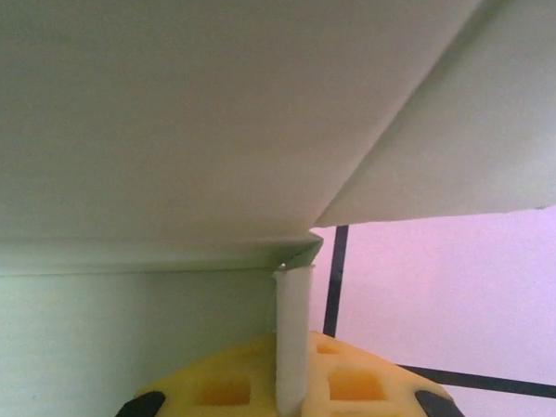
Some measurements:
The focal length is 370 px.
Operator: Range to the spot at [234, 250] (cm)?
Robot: ~8.9 cm.
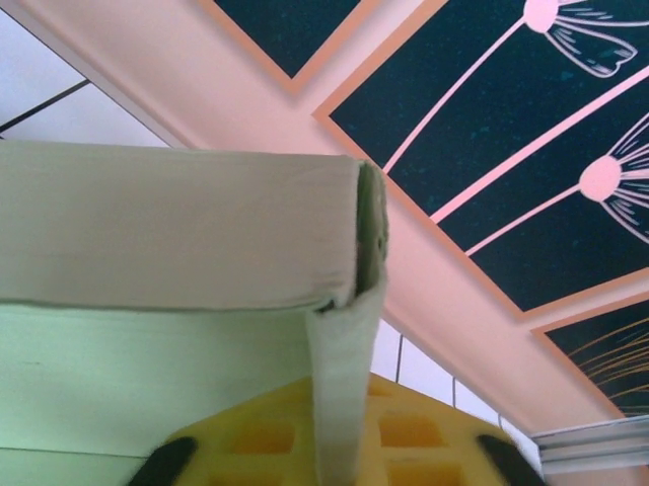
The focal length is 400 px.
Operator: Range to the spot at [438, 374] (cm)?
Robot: ~48.2 cm.
